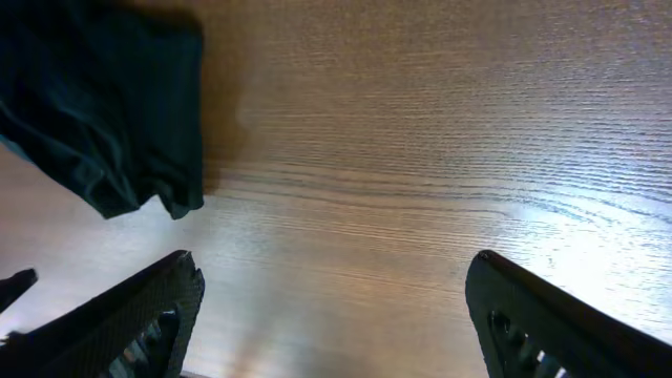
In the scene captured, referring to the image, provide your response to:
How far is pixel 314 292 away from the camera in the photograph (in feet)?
1.040

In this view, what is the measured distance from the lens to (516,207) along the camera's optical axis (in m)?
0.221

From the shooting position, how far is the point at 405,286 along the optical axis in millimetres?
280

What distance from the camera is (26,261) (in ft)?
1.512

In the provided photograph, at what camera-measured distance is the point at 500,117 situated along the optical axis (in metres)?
0.198

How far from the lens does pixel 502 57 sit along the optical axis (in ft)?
0.601

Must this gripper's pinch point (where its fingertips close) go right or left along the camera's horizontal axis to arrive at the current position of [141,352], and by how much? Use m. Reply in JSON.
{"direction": "left", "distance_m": 0.042}

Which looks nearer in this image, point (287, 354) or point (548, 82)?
point (548, 82)

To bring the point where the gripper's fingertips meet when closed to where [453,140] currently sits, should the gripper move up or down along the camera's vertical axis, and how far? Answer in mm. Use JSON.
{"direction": "up", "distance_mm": 64}

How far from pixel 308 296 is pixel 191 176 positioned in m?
0.153

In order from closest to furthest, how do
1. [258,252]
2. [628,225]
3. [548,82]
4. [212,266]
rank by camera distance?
[548,82] → [628,225] → [258,252] → [212,266]

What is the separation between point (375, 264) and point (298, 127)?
12.6cm

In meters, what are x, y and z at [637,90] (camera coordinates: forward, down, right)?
(0.172, -0.049, 0.156)

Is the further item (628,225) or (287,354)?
(287,354)

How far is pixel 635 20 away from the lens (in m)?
0.160

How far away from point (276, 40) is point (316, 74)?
1.29 inches

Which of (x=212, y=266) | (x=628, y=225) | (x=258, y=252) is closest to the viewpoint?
(x=628, y=225)

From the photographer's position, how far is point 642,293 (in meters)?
0.223

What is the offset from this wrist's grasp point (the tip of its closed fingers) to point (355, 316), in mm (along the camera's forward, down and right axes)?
(221, 85, 21)

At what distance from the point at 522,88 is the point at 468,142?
0.041m

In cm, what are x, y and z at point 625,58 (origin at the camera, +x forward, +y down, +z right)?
(16.8, -6.4, 14.5)

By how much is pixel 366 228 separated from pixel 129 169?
18.2 cm

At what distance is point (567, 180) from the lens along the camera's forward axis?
0.667 ft

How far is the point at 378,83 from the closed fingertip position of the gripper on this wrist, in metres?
0.154

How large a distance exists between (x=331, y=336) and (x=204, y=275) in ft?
0.478

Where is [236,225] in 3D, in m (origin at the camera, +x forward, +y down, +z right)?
(0.305, 0.034, -0.086)
